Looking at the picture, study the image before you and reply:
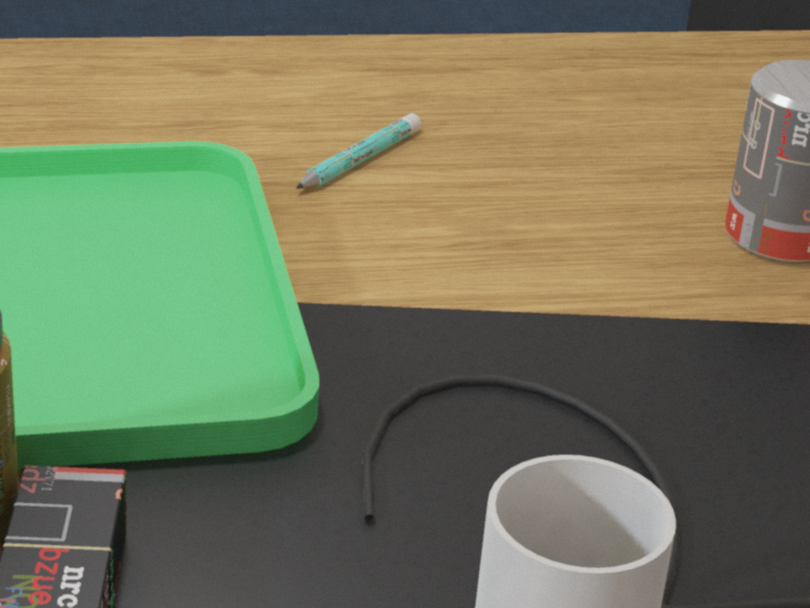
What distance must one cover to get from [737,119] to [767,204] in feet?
0.68

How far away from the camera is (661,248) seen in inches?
45.34

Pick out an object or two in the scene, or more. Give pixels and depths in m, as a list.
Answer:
- mug [575,532]: 0.791 m

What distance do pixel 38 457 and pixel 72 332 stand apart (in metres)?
0.12

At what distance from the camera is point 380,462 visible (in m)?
0.94

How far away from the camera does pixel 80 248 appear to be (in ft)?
3.58

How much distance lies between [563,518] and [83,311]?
363mm

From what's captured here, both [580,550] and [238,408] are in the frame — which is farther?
[238,408]

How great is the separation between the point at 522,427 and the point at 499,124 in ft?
1.21

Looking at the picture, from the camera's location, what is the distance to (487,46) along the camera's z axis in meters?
1.40

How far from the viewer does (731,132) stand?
51.30 inches

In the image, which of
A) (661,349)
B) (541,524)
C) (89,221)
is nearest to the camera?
(541,524)

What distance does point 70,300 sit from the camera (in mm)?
1043

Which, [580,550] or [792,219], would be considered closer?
[580,550]

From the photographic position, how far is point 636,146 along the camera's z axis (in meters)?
1.27

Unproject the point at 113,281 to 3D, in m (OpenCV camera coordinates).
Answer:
(-0.170, -0.013, 1.063)

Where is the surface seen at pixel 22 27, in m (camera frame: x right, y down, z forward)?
(-0.653, -0.472, 3.105)

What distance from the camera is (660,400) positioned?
1.00m
